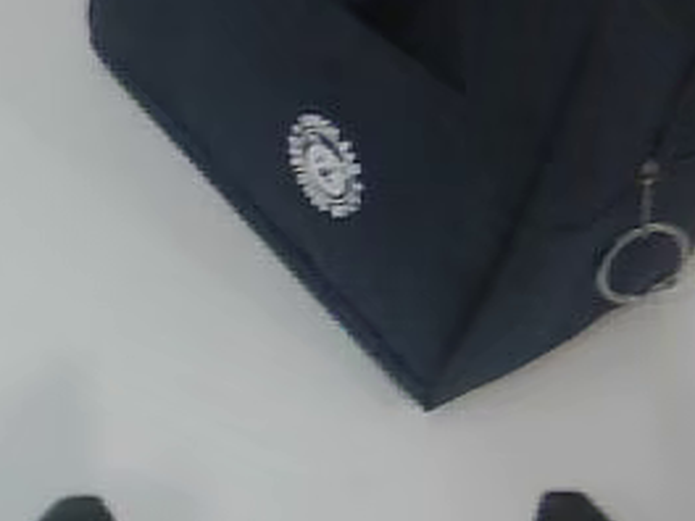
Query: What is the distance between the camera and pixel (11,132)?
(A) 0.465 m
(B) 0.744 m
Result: (A) 0.465 m
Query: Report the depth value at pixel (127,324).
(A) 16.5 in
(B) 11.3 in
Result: (A) 16.5 in
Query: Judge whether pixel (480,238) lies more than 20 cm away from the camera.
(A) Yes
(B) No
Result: (A) Yes
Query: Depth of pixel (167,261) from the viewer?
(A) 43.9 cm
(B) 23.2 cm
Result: (A) 43.9 cm
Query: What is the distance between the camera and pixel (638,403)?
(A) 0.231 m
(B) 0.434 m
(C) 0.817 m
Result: (B) 0.434 m
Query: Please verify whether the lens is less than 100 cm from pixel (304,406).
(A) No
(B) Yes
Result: (B) Yes
